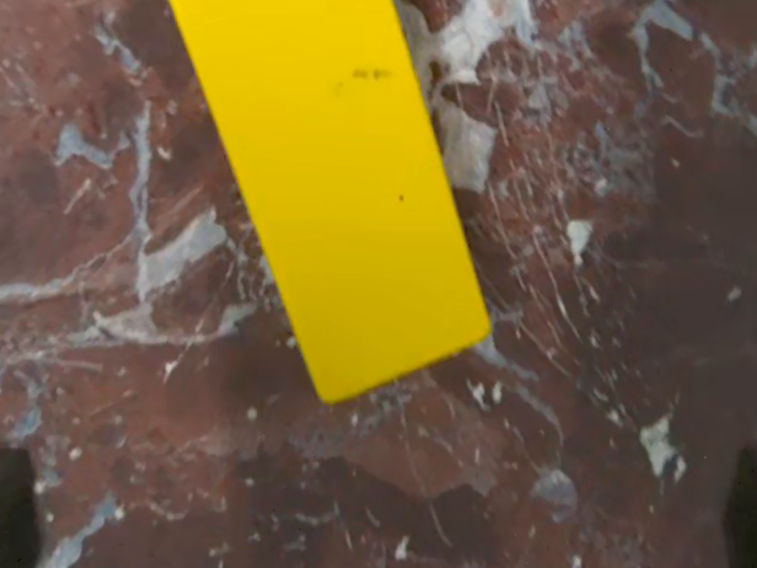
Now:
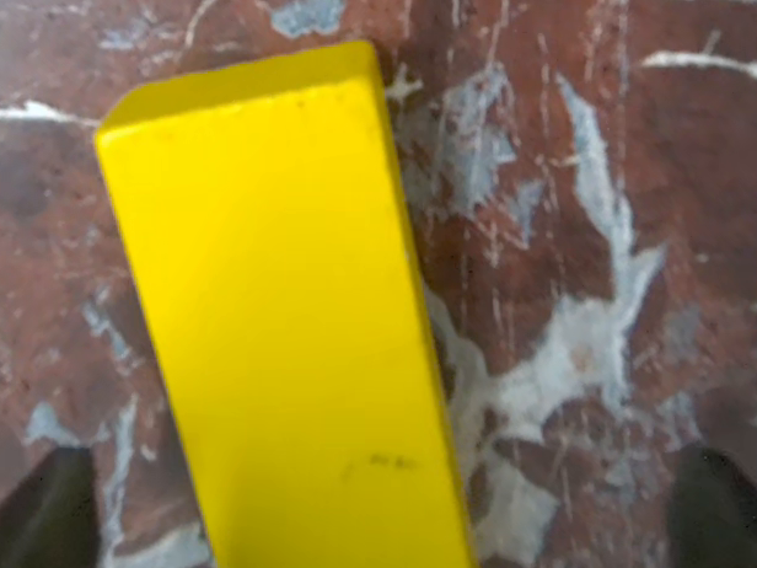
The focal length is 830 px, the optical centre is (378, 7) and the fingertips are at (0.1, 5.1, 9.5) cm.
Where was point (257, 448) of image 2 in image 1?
[266, 77]
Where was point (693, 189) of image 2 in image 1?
out of view
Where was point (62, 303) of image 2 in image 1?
[75, 29]
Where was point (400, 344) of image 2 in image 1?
out of view
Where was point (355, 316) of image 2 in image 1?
out of view
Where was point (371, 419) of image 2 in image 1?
[350, 39]
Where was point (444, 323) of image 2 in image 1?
out of view
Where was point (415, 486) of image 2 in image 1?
[391, 91]
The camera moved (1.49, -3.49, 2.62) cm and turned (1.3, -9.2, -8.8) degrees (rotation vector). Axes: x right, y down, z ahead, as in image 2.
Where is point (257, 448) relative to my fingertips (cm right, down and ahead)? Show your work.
In image 1: (266, 77)
Lens distortion: small
Without the rotation = (266, 77) rotated by (-1.3, 9.2, 8.8) degrees = (389, 88)
Shift in y = 88 - 448 = -360 px
Pixels from centre = 88 - 7 = 81 px
Depth = (focal length · move down - pixels from centre · move ahead) / shift = (830 · (-3.49) - 81 · 2.62) / (-360) = (-2896.7 - 212.22) / (-360) = -3108.92 / (-360) = 8.6 cm
Right of the camera ≈ -1.3 cm
Down from the camera ≈ 4.3 cm
Offset = (right, down, depth) - fingertips = (-1.3, 4.3, 8.6) - (0.1, 5.1, 9.5) = (-1.4, -0.8, -0.9) cm
Between the fingers? maybe
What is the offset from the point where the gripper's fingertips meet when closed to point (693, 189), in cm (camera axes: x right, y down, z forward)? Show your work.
In image 1: out of view, so can't triangulate
Estimated depth ≈ 10.1 cm
Right of the camera = (x - centre x) · depth / focal length = (693 - 378) · 10.1 / 830 = 3.8 cm
Down from the camera = (y - centre y) · depth / focal length = (189 - 7) · 10.1 / 830 = 2.2 cm
Offset = (right, down, depth) - fingertips = (3.8, 2.2, 10.1) - (0.1, 5.1, 9.5) = (3.7, -2.9, 0.6) cm
Between the fingers? no
